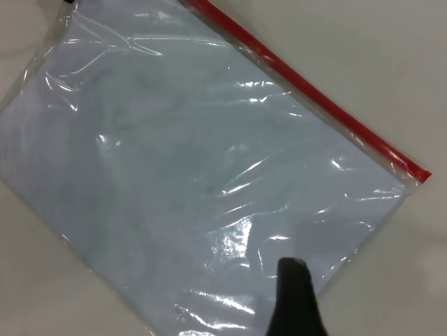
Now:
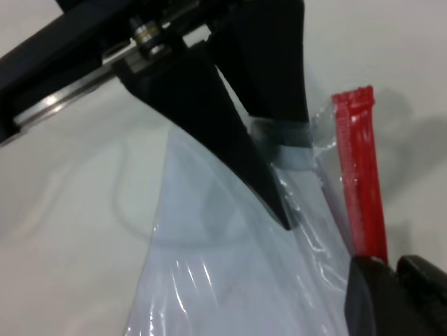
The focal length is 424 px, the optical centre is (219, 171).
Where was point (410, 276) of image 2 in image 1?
on the gripper
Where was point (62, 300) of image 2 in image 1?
out of view
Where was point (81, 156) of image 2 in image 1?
out of view
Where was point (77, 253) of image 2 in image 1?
out of view
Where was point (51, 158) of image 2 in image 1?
out of view
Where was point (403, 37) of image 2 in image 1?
out of view
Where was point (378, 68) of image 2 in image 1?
out of view
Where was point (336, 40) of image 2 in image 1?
out of view
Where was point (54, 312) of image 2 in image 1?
out of view
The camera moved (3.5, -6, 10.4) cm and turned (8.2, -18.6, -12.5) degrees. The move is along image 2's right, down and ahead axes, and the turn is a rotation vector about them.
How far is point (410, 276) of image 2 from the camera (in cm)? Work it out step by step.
In image 1: it moves with the camera, so can't triangulate
Depth ≈ 11.4 cm
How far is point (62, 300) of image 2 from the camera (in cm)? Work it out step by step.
In image 1: out of view, so can't triangulate
Depth ≈ 32.0 cm
